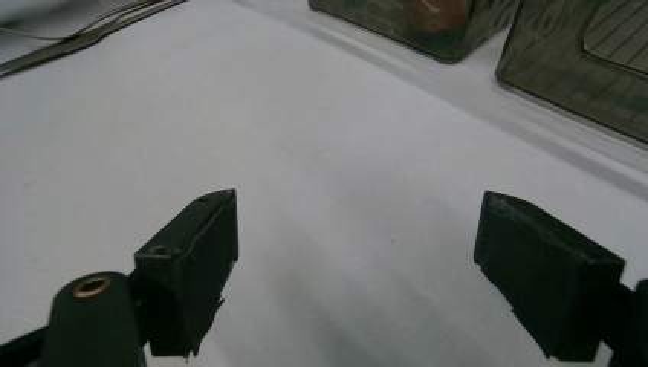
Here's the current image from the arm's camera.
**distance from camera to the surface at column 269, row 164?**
7.0 in.

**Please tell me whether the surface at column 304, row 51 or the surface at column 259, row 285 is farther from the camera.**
The surface at column 304, row 51.

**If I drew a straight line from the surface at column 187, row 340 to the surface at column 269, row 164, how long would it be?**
4.7 in.

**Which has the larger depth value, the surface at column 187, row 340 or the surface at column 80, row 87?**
The surface at column 80, row 87.

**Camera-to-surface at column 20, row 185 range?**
7.5 in.

